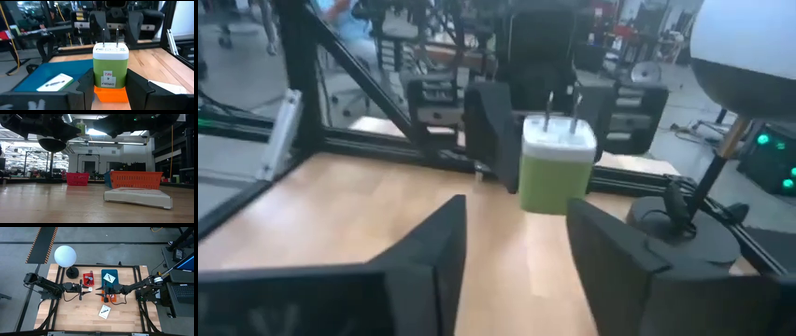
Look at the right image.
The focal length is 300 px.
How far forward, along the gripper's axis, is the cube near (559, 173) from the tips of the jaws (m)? 0.033 m
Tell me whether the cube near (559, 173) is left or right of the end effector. right
